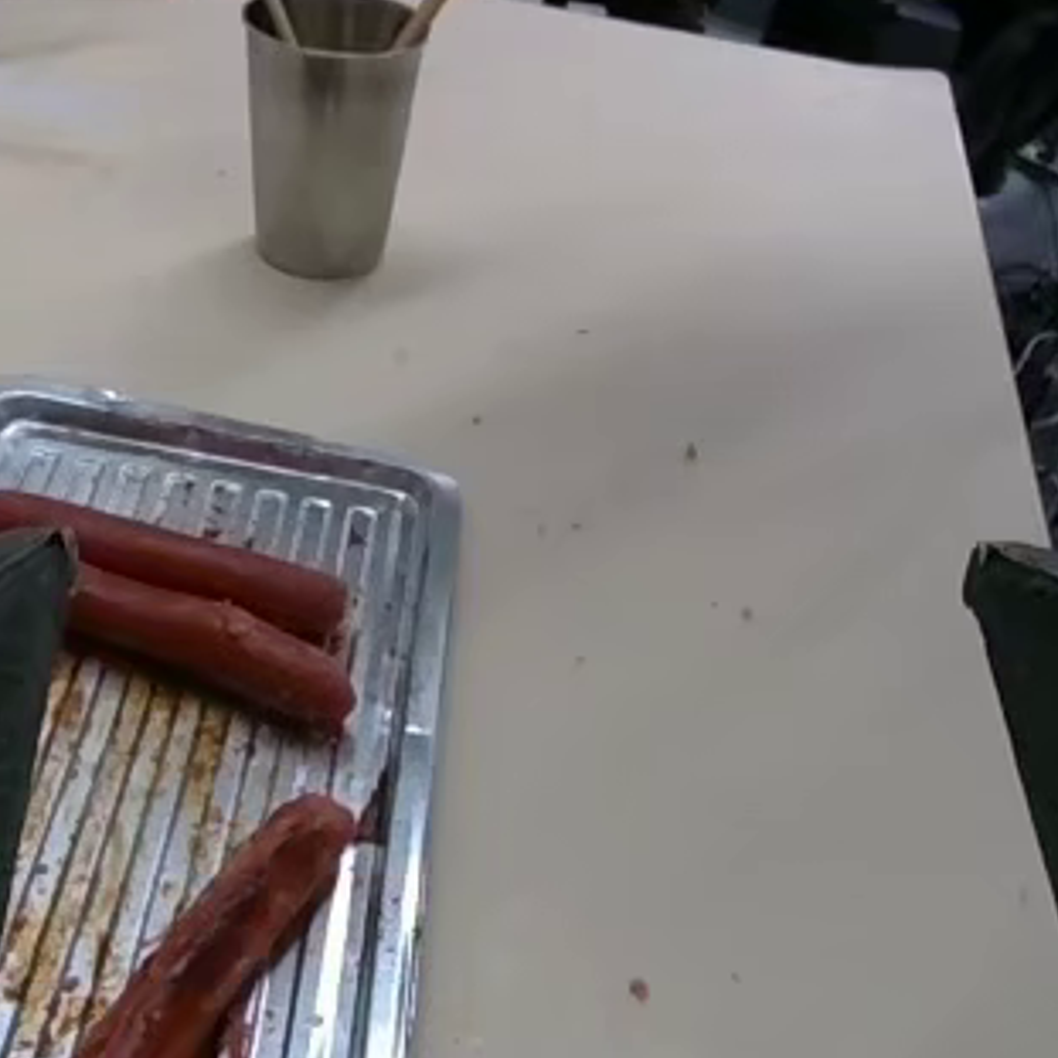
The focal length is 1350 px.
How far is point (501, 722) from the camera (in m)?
0.308
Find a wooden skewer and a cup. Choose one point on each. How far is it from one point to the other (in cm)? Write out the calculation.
Wooden skewer: pixel (413, 32), depth ~ 42.5 cm
Cup: pixel (331, 103), depth ~ 41.9 cm
Difference in the image plane ~ 3.5 cm
Depth difference = 42.5 - 41.9 = 0.6 cm
Straight-line distance = sqrt(difference in the image plane**2 + depth difference**2) = sqrt(3.5**2 + 0.6**2) = 3.6 cm
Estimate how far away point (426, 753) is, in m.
0.294
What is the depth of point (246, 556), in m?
0.321
